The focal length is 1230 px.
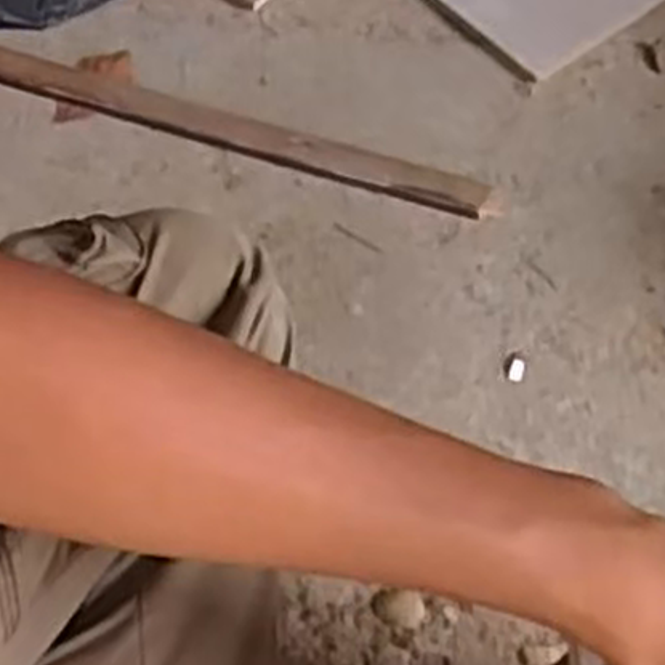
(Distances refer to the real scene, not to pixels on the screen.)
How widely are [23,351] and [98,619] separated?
238 mm

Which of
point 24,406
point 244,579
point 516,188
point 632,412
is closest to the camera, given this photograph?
point 24,406

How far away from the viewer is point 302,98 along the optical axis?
98.6cm

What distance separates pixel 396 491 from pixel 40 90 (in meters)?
0.66

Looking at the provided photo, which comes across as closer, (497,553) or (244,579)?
(497,553)

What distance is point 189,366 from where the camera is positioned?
36.1 cm

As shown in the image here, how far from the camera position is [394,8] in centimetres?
104.4

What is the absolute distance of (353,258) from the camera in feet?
2.95

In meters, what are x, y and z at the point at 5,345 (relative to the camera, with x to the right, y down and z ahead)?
(-0.091, 0.004, 0.339)

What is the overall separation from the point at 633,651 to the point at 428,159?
61.7 cm

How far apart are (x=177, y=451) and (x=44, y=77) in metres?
0.66

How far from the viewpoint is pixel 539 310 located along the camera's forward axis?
89.9 centimetres

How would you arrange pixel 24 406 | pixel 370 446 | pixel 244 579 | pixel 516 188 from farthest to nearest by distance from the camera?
pixel 516 188 > pixel 244 579 > pixel 370 446 > pixel 24 406

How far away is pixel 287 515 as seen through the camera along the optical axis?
0.37 metres

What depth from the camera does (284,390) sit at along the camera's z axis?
0.38 meters

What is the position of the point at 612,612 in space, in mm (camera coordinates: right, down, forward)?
(87, 86, 395)

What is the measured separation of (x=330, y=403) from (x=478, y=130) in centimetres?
63.9

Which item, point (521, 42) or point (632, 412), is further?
point (521, 42)

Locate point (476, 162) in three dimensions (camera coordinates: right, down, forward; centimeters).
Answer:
(11.4, -13.5, 97.1)

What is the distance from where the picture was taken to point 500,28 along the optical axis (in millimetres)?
1036

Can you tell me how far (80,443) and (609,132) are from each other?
745mm

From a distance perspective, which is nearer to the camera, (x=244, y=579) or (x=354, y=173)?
(x=244, y=579)

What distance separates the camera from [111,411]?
0.35 m
